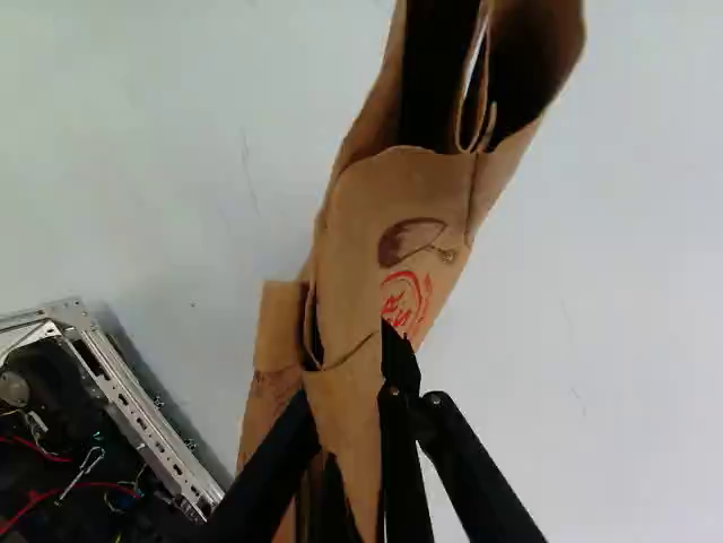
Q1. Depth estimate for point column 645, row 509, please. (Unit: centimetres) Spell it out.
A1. fifty-five centimetres

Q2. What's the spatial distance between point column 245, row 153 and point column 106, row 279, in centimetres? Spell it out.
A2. thirty-four centimetres

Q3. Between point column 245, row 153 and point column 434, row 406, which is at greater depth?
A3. point column 245, row 153

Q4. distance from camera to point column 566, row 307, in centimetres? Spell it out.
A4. forty-nine centimetres

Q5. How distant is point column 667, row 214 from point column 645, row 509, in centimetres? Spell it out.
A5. sixty-three centimetres

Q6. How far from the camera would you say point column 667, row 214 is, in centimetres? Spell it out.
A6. forty-six centimetres

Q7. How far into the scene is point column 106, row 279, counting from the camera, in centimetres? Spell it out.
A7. forty-eight centimetres

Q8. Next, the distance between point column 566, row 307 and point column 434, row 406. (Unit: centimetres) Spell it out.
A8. forty-nine centimetres

